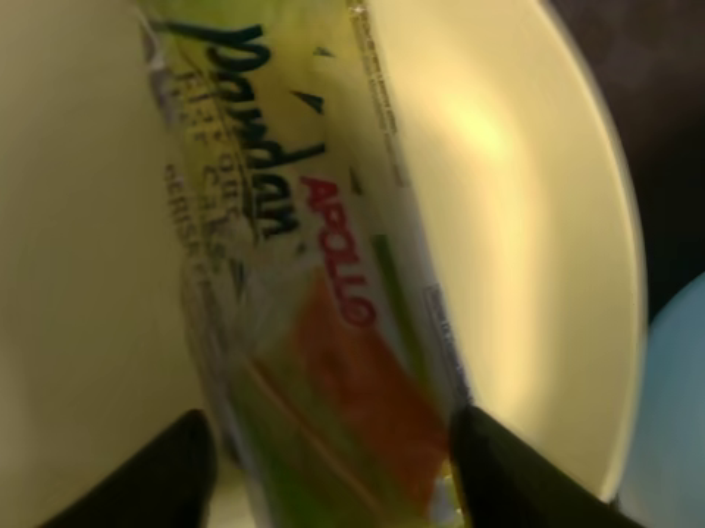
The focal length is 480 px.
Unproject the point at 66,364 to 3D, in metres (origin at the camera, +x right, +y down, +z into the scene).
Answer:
(-0.058, 0.020, 0.093)

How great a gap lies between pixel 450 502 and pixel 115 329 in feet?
0.247

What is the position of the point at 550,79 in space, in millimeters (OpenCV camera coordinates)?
(39, -37, 97)

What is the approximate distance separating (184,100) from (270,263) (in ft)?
0.110

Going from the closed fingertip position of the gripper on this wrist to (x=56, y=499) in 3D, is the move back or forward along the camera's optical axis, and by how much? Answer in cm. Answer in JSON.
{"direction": "back", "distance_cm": 3.3}

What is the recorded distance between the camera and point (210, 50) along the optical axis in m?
0.086

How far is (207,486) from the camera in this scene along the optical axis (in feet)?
0.306

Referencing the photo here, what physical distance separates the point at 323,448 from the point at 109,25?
94mm

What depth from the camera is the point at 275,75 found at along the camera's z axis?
0.293 feet

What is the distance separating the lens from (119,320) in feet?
0.311

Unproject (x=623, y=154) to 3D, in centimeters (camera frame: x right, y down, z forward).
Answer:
(6.9, -2.8, 12.4)

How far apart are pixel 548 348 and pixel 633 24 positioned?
87 millimetres

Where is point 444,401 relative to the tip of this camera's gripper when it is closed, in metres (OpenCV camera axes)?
(0.024, -0.007, 0.001)

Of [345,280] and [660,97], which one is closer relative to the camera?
[345,280]

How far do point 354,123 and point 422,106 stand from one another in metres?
0.020

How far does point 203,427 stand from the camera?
9.3 centimetres

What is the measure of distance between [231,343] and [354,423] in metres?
0.028

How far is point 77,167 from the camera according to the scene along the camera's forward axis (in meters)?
0.093

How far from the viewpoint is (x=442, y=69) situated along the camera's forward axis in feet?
0.337

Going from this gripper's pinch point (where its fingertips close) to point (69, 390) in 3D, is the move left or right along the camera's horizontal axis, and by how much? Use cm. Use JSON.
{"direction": "left", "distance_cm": 5.1}

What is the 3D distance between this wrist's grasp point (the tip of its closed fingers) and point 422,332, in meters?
0.028

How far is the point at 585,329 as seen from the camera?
0.336ft

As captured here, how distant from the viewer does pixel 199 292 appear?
8.7cm
